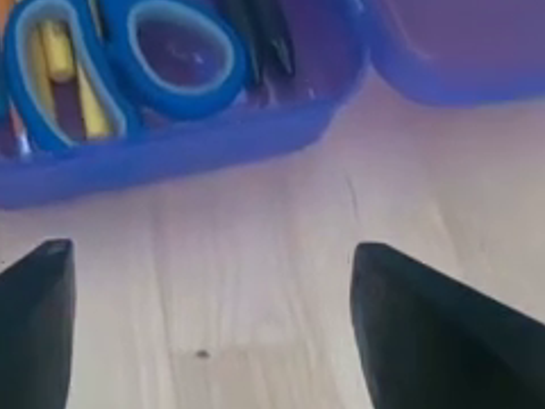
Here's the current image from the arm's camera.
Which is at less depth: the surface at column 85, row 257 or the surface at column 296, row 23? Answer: Pretty sure it's the surface at column 85, row 257.
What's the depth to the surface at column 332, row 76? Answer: Maybe 26.2 centimetres.
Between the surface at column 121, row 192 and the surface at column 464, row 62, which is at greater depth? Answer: The surface at column 464, row 62 sits farther back.
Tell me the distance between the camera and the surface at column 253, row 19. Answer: Depth: 26.2 centimetres.
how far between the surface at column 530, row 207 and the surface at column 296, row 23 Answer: About 10.0 centimetres apart.
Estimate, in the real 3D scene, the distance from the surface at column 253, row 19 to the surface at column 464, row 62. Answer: My estimate is 7.7 centimetres.
